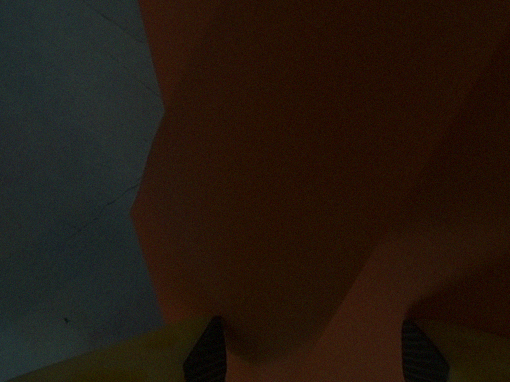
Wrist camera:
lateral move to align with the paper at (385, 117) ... Right 0.4 inches.
